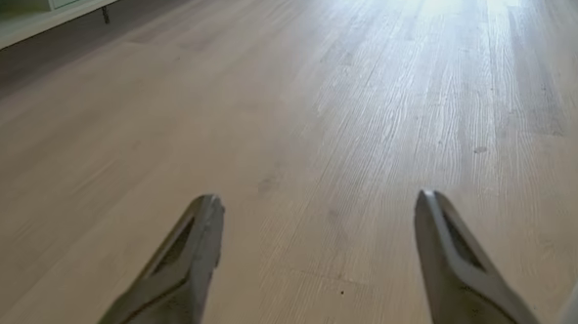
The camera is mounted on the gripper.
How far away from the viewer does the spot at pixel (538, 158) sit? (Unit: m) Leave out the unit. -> 1.041
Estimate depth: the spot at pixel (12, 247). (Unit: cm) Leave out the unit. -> 88.3
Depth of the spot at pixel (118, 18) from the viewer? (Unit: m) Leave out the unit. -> 2.004
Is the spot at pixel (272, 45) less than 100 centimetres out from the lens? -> no
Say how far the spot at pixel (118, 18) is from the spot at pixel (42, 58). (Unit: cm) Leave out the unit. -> 44.8
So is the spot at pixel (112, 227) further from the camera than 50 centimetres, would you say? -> yes
